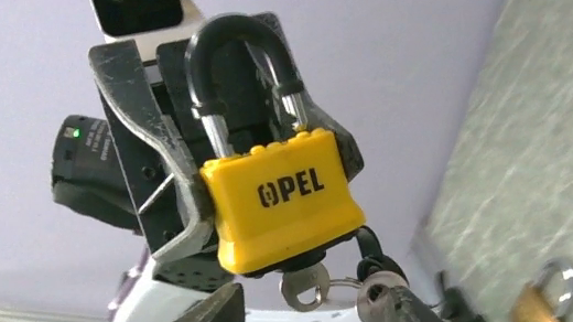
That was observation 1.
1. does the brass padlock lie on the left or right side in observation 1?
right
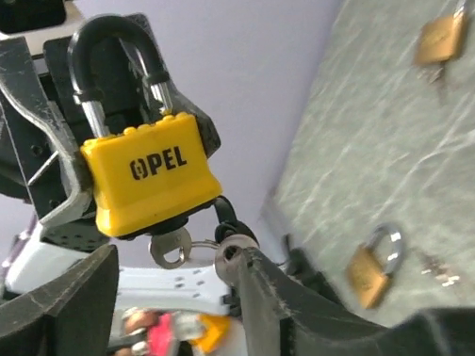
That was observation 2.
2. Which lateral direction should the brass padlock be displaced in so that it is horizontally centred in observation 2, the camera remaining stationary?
left
